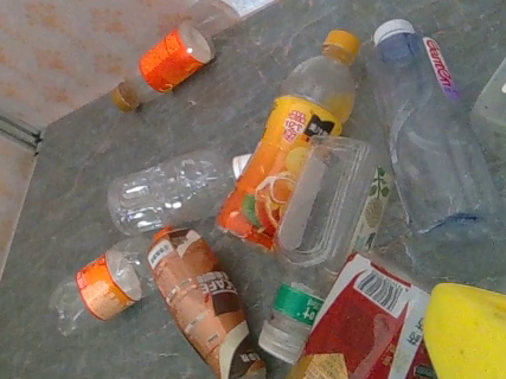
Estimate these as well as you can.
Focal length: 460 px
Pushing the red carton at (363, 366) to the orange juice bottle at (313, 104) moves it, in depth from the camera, farther
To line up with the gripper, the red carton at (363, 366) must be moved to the left in this image.
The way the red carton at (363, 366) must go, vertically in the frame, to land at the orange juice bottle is up.
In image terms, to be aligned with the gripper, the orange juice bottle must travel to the left.
